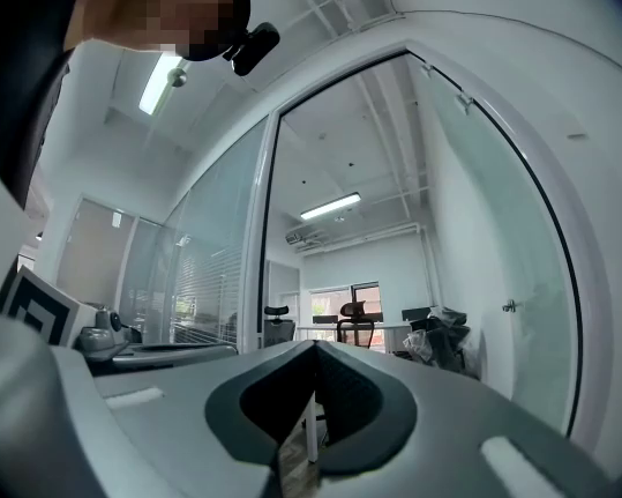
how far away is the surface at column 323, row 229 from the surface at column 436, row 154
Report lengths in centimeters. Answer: I get 354.5 cm.
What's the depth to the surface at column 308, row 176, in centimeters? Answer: Around 356.4 cm.
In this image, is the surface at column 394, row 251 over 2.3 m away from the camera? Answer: Yes
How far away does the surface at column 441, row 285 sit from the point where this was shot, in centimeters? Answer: Estimated at 329.4 cm.
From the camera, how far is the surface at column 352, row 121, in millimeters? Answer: Estimated at 2311 mm.
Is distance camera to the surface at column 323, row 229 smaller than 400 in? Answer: Yes
